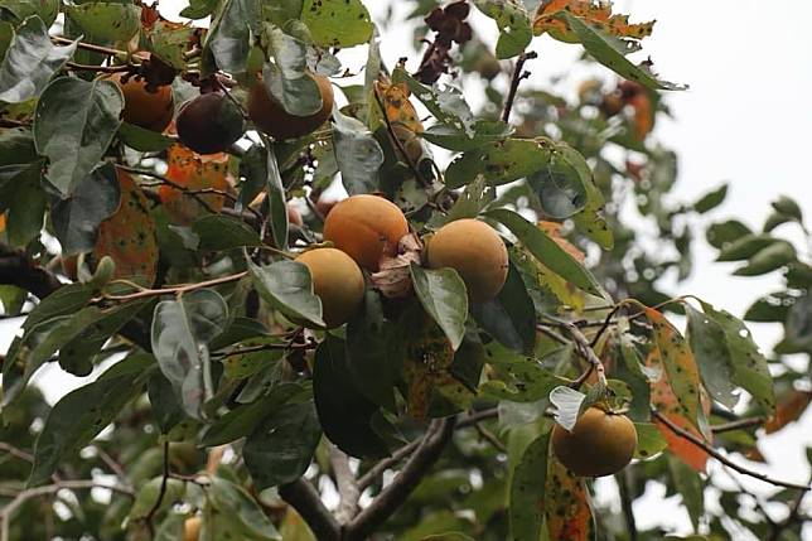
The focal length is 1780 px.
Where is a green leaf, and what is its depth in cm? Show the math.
Location: (188, 344)
Edges: (187, 413), (191, 291)
Span in pixels = sqrt((191 - 187)^2 + (413 - 291)^2) = 122 px
Actual span: about 5.6 cm
Distance from the camera = focal length * actual span / span in pixels = 1780 * 5.6 / 122 = 81.7 cm
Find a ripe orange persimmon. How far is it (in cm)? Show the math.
Location: (595, 443)
Edges: (552, 450), (636, 435)
Span in pixels = sqrt((636 - 552)^2 + (450 - 435)^2) = 85 px
Actual span: about 4.5 cm
Distance from the camera = focal length * actual span / span in pixels = 1780 * 4.5 / 85 = 94.2 cm
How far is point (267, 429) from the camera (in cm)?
97.4
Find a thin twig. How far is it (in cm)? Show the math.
Location: (173, 289)
Edges: (93, 300), (247, 273)
Span in pixels = sqrt((247 - 93)^2 + (300 - 273)^2) = 156 px
Actual span: about 7.6 cm
Distance from the camera = focal length * actual span / span in pixels = 1780 * 7.6 / 156 = 86.7 cm
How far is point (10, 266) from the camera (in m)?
1.068
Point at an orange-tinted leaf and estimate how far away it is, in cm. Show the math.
Location: (676, 365)
Edges: (652, 308), (697, 425)
Span in pixels = sqrt((697 - 652)^2 + (425 - 308)^2) = 125 px
Actual span: about 7.5 cm
Distance from the camera = focal length * actual span / span in pixels = 1780 * 7.5 / 125 = 106.8 cm
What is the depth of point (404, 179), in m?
1.006
